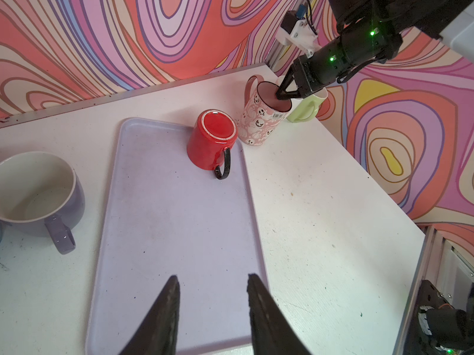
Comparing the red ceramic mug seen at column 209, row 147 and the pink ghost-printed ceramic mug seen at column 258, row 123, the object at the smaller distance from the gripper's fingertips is the red ceramic mug.
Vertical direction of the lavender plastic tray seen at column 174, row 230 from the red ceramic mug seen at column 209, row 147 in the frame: down
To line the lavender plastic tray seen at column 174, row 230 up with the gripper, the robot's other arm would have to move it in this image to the right.
